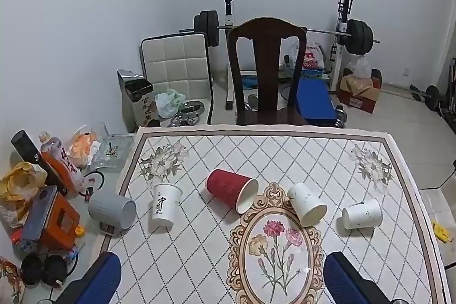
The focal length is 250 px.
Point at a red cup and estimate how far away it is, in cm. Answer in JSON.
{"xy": [231, 190], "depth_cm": 56.8}
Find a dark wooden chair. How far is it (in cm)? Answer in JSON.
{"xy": [269, 69], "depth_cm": 124.2}
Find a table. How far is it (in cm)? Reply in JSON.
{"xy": [178, 290], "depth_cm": 49.4}
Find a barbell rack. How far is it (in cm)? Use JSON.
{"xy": [342, 10], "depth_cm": 157.2}
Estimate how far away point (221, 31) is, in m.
1.984
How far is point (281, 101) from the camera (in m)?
1.724
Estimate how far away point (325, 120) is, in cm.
172.6
